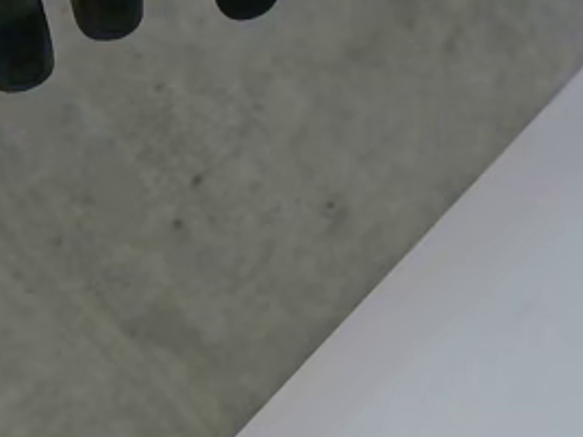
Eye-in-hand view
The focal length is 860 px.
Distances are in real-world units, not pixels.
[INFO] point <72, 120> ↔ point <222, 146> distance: 0.12 m
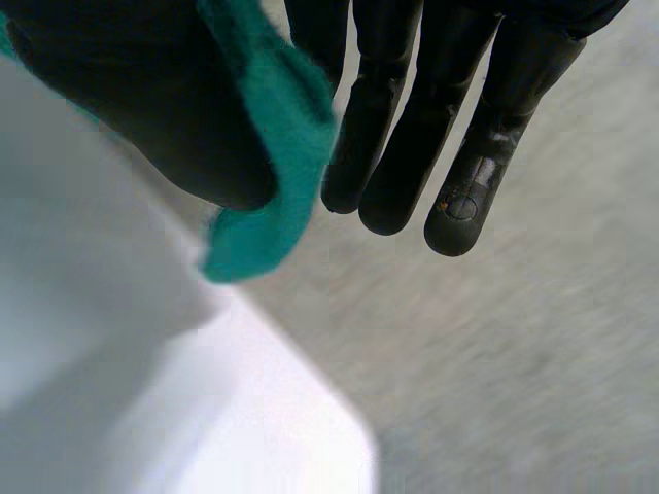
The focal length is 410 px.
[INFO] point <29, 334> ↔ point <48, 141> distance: 0.29 m
